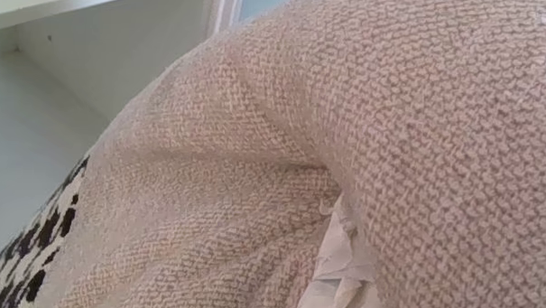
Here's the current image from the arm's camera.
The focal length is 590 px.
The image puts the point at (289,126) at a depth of 13.2 centimeters.
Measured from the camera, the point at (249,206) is 14.2 centimeters away.
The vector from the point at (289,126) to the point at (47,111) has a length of 126.1 centimeters.
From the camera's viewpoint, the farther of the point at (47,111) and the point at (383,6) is the point at (47,111).
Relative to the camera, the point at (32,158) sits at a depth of 123.4 centimeters.
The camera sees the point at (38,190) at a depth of 120.0 centimeters.
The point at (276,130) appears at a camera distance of 13.7 centimeters.
